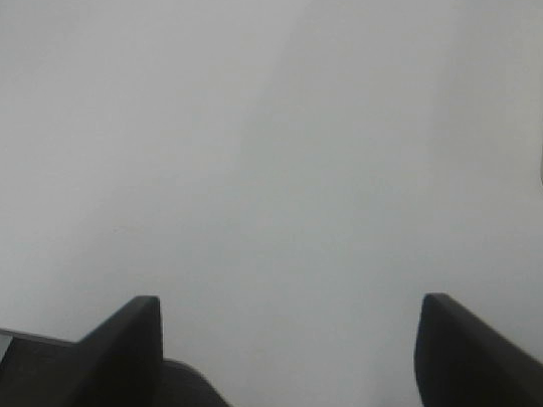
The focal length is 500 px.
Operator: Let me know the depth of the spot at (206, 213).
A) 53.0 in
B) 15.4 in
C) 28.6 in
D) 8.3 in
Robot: B)
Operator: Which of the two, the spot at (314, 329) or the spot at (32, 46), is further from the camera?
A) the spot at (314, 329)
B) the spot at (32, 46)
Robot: B)
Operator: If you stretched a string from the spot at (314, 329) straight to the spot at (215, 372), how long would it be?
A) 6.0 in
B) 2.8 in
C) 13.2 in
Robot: B)
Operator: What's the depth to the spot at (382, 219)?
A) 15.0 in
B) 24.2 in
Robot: A)
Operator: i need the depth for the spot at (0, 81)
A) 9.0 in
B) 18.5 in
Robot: B)
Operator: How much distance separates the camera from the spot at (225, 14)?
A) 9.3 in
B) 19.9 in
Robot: B)
